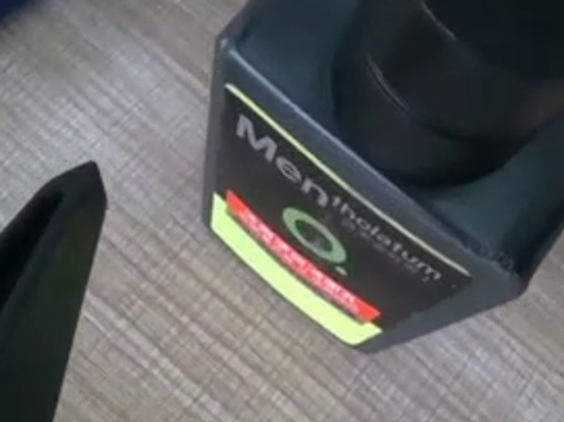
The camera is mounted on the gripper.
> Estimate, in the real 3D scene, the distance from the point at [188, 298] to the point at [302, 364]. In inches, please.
Around 1.4 inches.
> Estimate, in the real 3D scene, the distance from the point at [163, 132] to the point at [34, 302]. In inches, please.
Around 4.7 inches.
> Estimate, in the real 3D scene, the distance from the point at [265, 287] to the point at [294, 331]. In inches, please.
Around 0.6 inches.
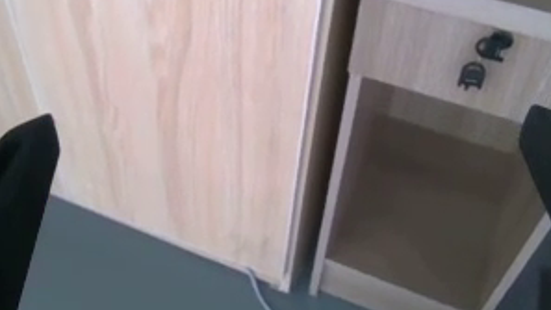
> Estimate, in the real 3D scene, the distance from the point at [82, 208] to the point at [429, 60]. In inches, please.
Around 34.5 inches.
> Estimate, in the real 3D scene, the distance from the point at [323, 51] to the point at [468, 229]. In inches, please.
Around 23.0 inches.
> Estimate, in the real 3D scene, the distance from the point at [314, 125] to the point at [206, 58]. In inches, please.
Around 6.5 inches.
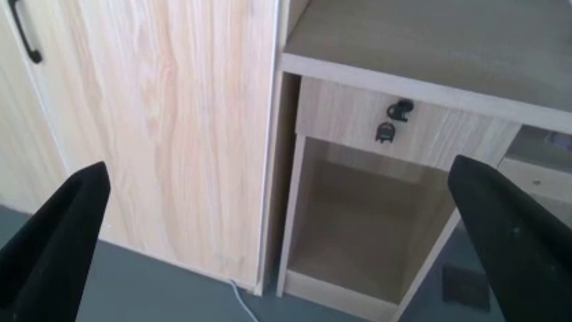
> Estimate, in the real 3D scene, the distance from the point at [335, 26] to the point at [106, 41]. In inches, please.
Around 14.0 inches.
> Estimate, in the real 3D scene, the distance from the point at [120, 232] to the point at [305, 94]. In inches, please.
Around 27.2 inches.
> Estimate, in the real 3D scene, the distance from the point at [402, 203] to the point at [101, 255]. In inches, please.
Around 33.1 inches.
